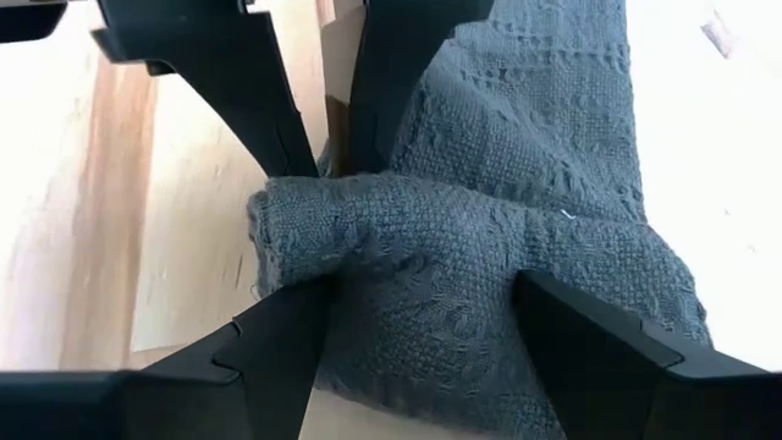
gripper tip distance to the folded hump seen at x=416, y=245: 2.2 cm
